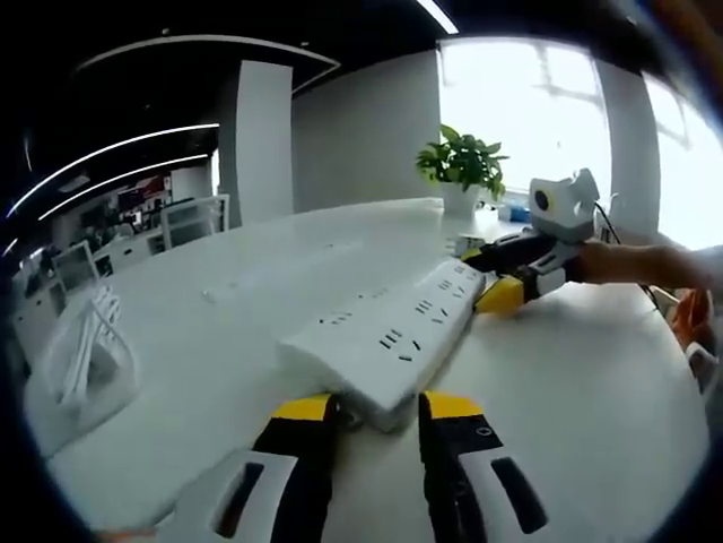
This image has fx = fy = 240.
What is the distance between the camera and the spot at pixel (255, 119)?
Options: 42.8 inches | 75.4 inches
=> 75.4 inches
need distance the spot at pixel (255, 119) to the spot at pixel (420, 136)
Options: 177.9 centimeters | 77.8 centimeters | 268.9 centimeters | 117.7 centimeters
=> 177.9 centimeters
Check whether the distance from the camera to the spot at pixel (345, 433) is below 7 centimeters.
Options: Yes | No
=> No
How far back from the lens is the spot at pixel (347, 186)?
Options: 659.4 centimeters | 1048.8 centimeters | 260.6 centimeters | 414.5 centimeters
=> 260.6 centimeters
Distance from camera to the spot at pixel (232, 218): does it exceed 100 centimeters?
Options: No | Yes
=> Yes
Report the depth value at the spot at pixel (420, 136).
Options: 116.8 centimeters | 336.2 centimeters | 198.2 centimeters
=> 198.2 centimeters
